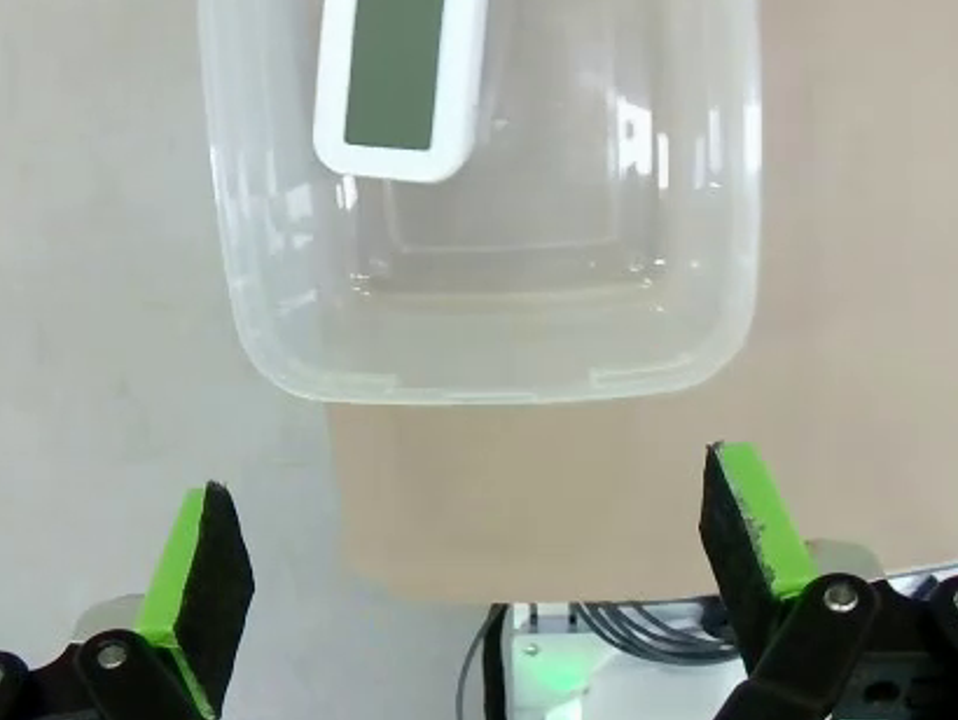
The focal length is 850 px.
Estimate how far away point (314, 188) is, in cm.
38.5
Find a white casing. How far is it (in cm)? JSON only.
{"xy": [463, 24], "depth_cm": 36.2}
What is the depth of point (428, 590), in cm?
45.9
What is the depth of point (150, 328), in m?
1.43
